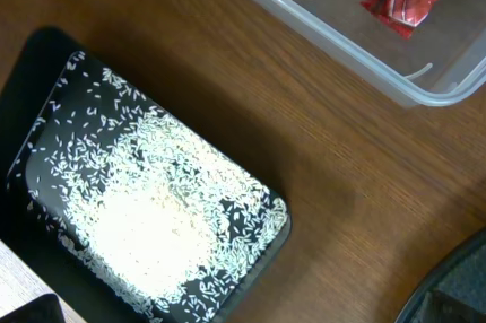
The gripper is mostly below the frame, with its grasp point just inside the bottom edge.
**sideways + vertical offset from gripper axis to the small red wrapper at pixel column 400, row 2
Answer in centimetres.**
10.1cm to the right, 7.3cm up

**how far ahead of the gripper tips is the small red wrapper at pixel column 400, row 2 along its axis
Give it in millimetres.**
Approximately 194mm

